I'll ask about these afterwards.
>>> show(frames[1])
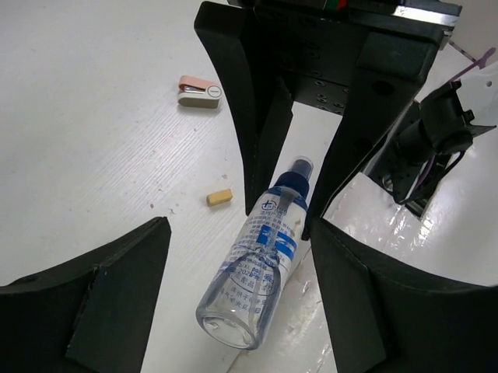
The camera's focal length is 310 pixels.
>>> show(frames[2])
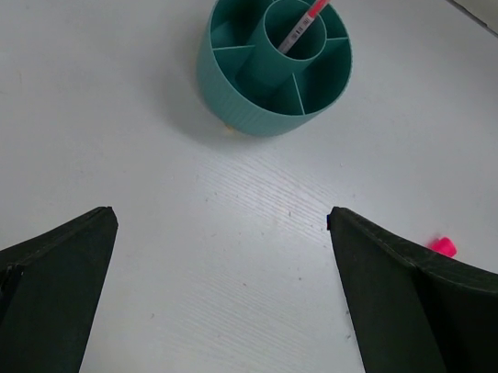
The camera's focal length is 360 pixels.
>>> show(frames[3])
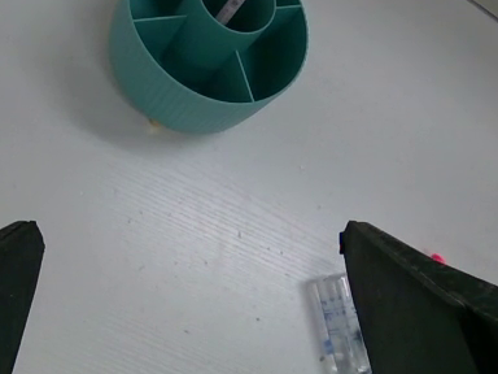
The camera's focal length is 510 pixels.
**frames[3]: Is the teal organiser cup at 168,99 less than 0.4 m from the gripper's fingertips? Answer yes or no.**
Yes.

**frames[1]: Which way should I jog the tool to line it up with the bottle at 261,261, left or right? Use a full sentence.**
To center on the bottle at 261,261, the arm must translate right.

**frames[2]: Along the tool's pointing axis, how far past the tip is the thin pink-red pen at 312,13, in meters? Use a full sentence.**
Counting only the direction the gripper points, the thin pink-red pen at 312,13 is ahead of the jaw tips by 0.237 m.

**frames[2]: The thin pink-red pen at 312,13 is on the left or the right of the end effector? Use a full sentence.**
For alignment with the thin pink-red pen at 312,13, the direction of travel is right.

